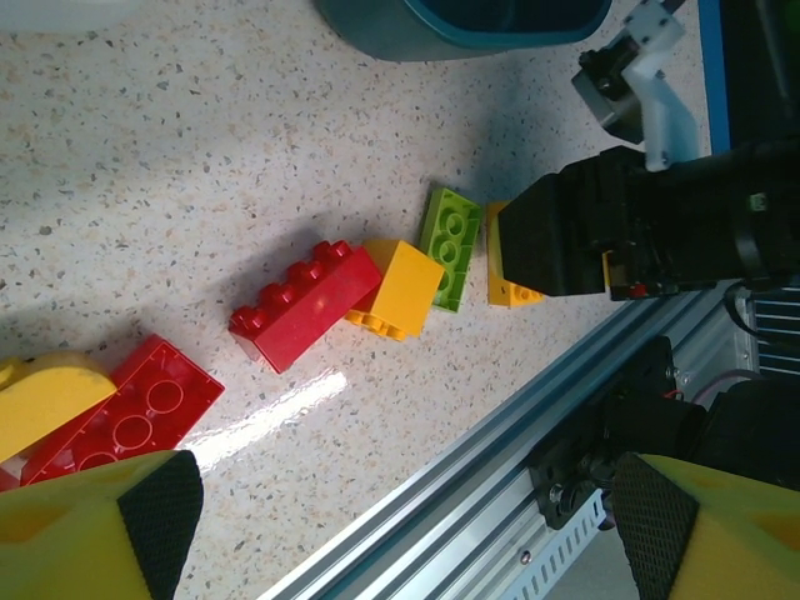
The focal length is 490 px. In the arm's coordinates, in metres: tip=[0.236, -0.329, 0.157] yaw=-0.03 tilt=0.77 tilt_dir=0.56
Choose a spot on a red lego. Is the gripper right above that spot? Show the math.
Red lego: pixel (295, 311)
Spot straight below the gripper: (196, 359)
Gap right in the image ≈ 0.030 m
Gap up in the image ≈ 0.021 m
Image right, in the arm's axes = (cos(yaw), sin(yaw)) = (cos(-0.03), sin(-0.03)) = (1.000, -0.030)
Image up, in the arm's axes = (-sin(yaw), cos(yaw)) = (0.030, 1.000)
Move = gap right · image right + gap up · image up = 0.030 · (1.000, -0.030) + 0.021 · (0.030, 1.000) = (0.031, 0.020) m
Target = tip + move = (0.236, -0.329) + (0.031, 0.020) = (0.267, -0.309) m
Length of the move = √(0.031² + 0.020²) = 0.037 m
Lined up (within 0.02 m)? 0.037 ≥ 0.02, so no
